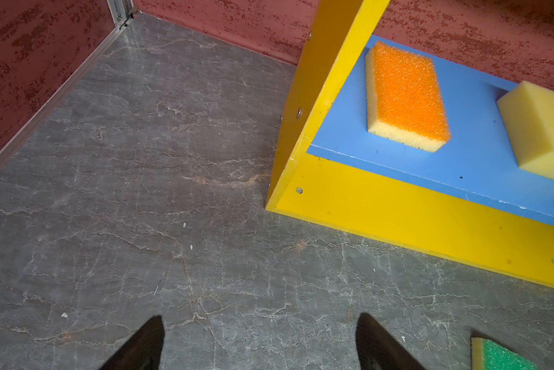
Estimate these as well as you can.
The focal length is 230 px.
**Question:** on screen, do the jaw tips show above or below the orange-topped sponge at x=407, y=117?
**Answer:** The jaw tips appear below the orange-topped sponge at x=407, y=117 in the image.

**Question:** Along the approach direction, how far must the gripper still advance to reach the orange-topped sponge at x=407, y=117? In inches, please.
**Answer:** Along the tool axis, the orange-topped sponge at x=407, y=117 sits beyond the tool tip by 6.1 in.

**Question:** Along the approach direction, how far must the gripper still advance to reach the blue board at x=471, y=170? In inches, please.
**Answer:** Along the tool axis, the blue board at x=471, y=170 sits beyond the tool tip by 5.9 in.

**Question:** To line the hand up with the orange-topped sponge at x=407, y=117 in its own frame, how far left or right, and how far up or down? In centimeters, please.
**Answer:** The sideways and vertical offset from the gripper's axis to the orange-topped sponge at x=407, y=117 is 13.7 cm right and 5.2 cm up.

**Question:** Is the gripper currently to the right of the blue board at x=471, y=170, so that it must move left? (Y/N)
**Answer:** N

